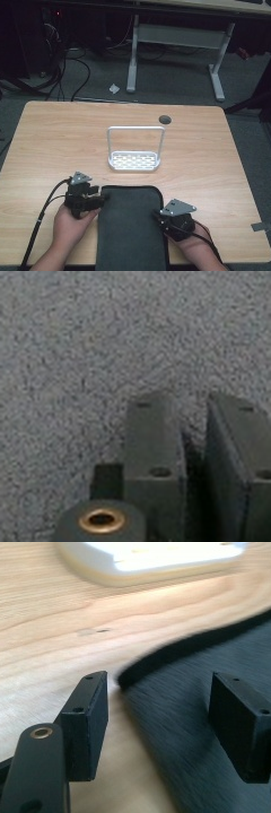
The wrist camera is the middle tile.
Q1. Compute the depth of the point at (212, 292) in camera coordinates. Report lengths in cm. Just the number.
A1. 12.6

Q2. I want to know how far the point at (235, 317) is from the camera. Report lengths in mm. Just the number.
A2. 120

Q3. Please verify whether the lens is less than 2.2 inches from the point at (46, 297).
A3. no

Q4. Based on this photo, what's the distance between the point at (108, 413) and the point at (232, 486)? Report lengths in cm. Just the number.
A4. 3.3

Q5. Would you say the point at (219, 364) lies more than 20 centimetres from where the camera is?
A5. no

